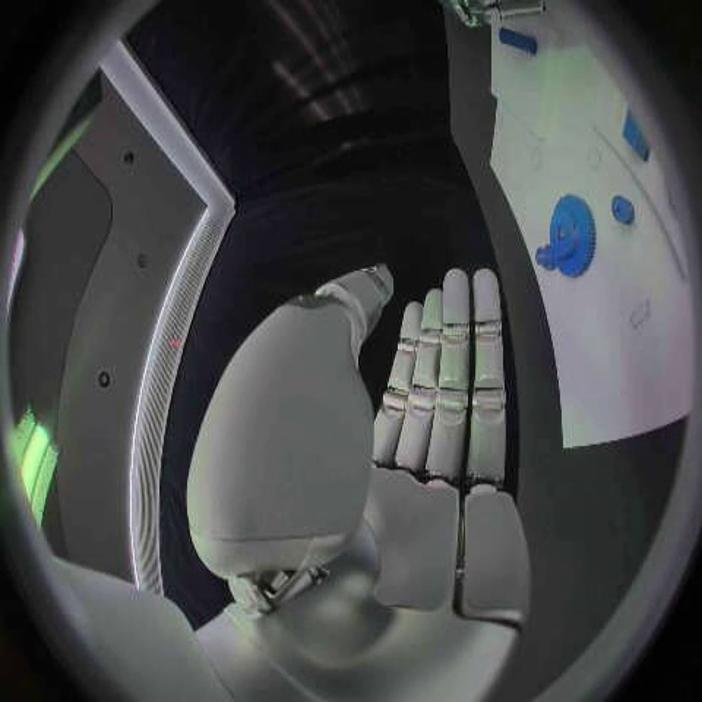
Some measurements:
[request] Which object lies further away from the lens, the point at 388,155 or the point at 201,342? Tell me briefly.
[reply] The point at 201,342.
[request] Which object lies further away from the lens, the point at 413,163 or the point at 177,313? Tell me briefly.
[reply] The point at 177,313.
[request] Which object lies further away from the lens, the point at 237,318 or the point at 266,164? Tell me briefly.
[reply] The point at 266,164.
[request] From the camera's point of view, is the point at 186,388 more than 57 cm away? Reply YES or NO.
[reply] YES.
